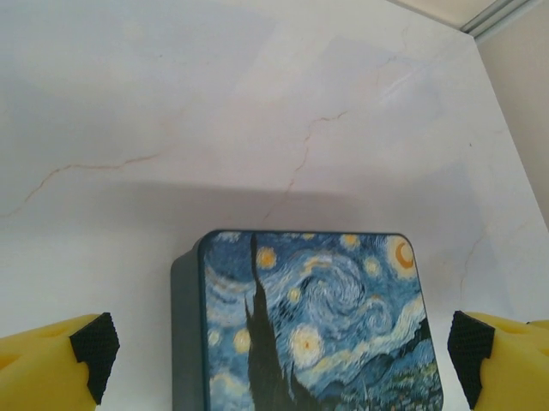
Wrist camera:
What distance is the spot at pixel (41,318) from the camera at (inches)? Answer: 8
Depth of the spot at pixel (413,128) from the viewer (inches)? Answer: 18
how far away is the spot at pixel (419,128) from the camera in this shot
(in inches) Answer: 18
